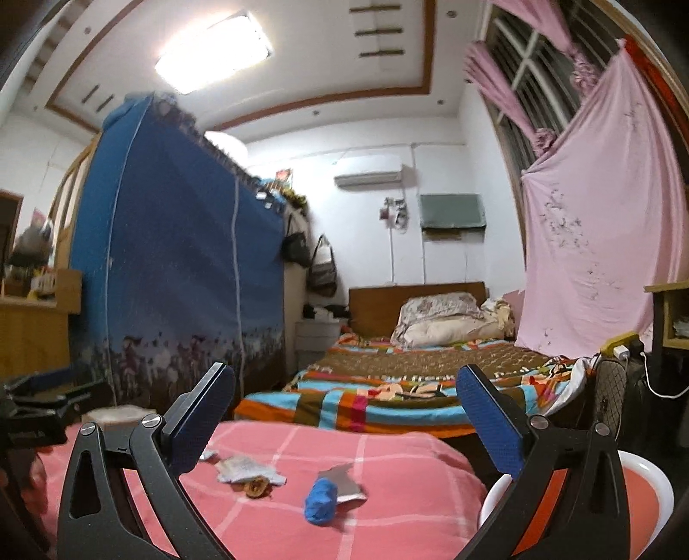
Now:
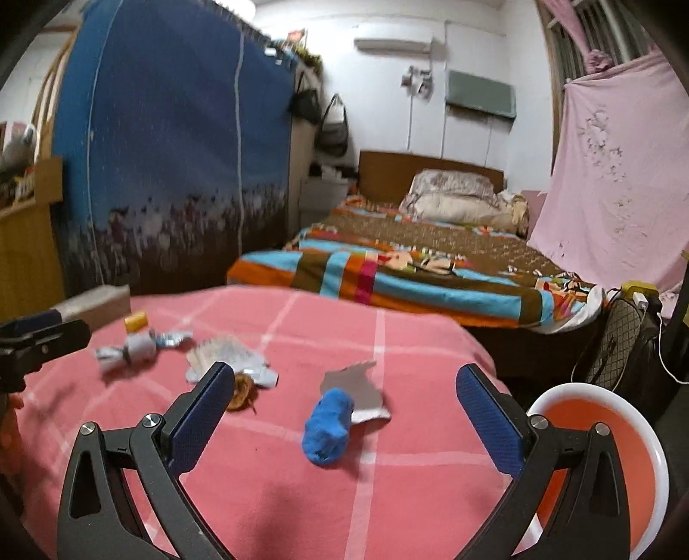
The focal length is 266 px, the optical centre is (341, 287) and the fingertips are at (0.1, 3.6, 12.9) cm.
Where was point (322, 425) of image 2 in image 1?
[316, 498]
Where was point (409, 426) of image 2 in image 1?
[380, 502]
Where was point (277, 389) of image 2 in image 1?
[286, 486]
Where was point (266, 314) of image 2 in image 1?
[274, 441]
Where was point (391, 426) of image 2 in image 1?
[367, 504]
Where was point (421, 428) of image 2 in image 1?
[389, 503]
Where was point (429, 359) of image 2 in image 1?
[397, 462]
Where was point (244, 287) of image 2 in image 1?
[252, 422]
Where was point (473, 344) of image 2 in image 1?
[441, 449]
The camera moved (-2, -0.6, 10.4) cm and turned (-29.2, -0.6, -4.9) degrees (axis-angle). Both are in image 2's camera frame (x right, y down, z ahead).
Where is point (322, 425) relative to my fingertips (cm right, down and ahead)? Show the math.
In image 1: (316, 498)
Lens distortion: too large to triangulate
Estimated depth ≈ 13.3 cm
Right of the camera ≈ -1.0 cm
Down from the camera ≈ 7.6 cm
Offset = (right, down, depth) - fingertips = (-1.0, 7.6, 13.3) - (0.1, 3.6, 12.9) = (-1.1, 4.0, 0.4) cm
Between the fingers? no
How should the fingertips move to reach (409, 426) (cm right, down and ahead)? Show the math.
In image 1: (380, 502)
Lens distortion: too large to triangulate
Estimated depth ≈ 15.7 cm
Right of the camera ≈ 4.5 cm
Down from the camera ≈ 9.3 cm
Offset = (right, down, depth) - fingertips = (4.5, 9.3, 15.7) - (0.1, 3.6, 12.9) = (4.4, 5.7, 2.8) cm
Between the fingers? no
